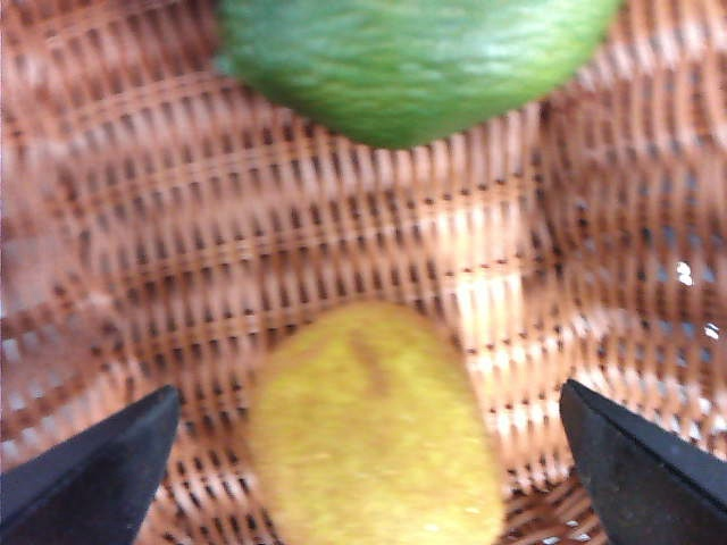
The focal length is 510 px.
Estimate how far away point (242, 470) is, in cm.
15.8
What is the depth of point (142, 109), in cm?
13.8
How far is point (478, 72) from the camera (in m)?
0.097
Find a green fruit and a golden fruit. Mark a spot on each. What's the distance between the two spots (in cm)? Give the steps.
Green fruit: pixel (409, 56), depth ≈ 9.4 cm
Golden fruit: pixel (375, 430), depth ≈ 10.6 cm
Gap across the image ≈ 7.2 cm
Depth gap = 10.6 - 9.4 = 1.2 cm
Straight-line distance = √(gap across the image² + depth gap²) = √(7.2² + 1.2²) = 7.3 cm
